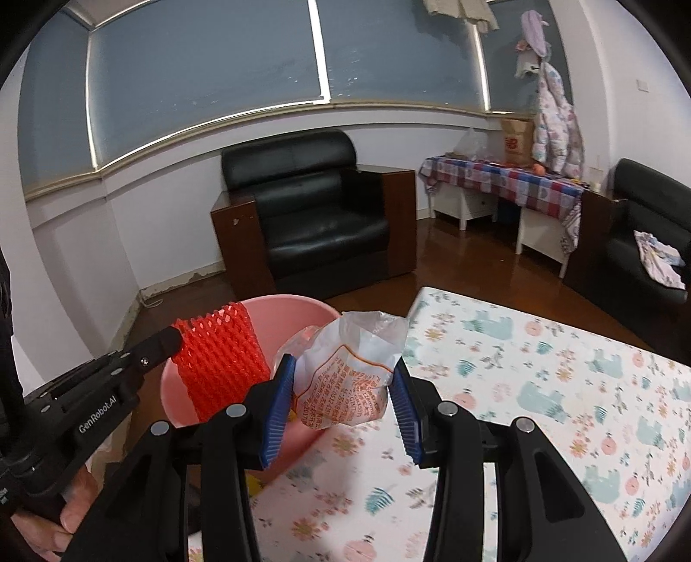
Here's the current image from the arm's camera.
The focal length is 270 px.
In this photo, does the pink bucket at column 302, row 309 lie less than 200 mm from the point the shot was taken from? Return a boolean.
false
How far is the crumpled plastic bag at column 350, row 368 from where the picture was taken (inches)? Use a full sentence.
The crumpled plastic bag at column 350, row 368 has a depth from the camera of 4.0 in.
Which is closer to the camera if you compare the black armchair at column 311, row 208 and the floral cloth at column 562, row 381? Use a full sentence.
From the camera's viewpoint, the closer of the black armchair at column 311, row 208 and the floral cloth at column 562, row 381 is the floral cloth.
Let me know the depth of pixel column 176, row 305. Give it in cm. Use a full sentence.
The range from the camera to pixel column 176, row 305 is 141.0 cm.
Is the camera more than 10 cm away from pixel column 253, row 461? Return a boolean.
false
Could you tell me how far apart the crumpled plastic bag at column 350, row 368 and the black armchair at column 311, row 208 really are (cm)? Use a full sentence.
The straight-line distance between the crumpled plastic bag at column 350, row 368 and the black armchair at column 311, row 208 is 142.1 cm.
